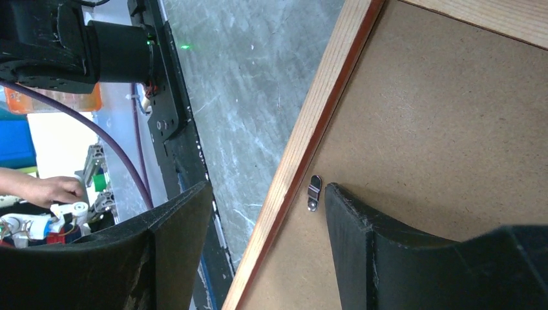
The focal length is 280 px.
L/R of the metal clip w.r.t. gripper: right
the metal clip distance along gripper axis: 0.8 centimeters
